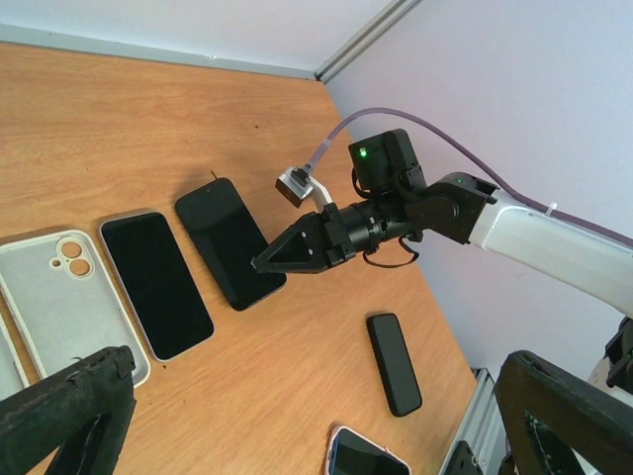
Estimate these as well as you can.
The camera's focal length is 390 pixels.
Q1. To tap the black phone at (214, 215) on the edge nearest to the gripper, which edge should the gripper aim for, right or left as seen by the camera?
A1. right

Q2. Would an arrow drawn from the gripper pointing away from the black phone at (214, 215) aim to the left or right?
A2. right

